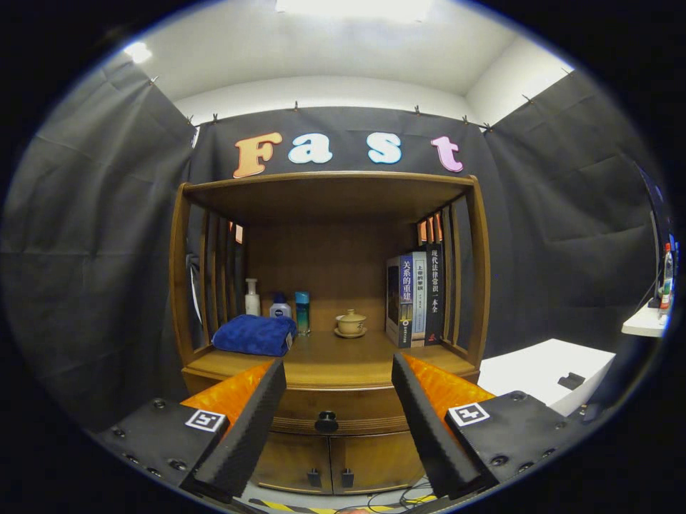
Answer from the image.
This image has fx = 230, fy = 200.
Q: the drawer seen at 331,415 or the small lidded cup seen at 349,323 nearer to camera
A: the drawer
Q: Work out whether the spot at pixel 382,173 or the folded blue towel seen at 254,335 is the more distant one.
A: the folded blue towel seen at 254,335
Q: How far off is the counter seen at 338,360 from the small lidded cup seen at 349,323? Round it. Say it as you would aloud.
A: sixteen centimetres
